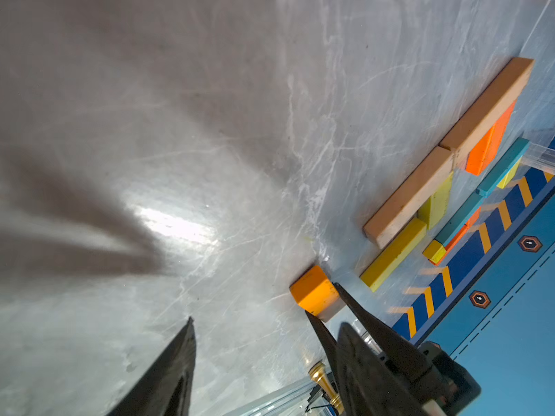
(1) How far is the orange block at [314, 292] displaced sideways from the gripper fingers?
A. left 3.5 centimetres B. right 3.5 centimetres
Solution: B
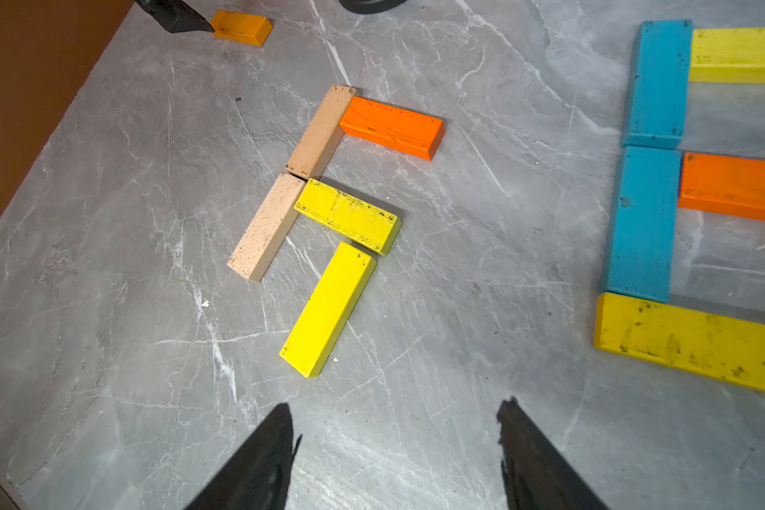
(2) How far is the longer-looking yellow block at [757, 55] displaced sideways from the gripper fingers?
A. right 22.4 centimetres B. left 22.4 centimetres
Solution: A
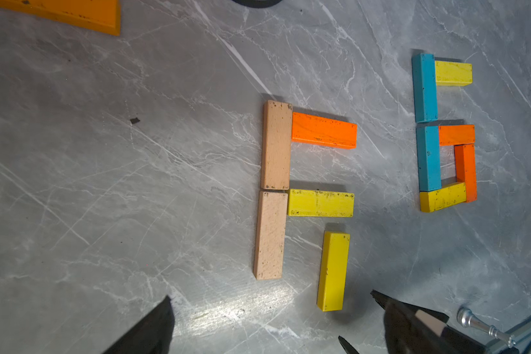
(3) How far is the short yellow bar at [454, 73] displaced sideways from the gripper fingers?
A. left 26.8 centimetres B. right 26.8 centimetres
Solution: B
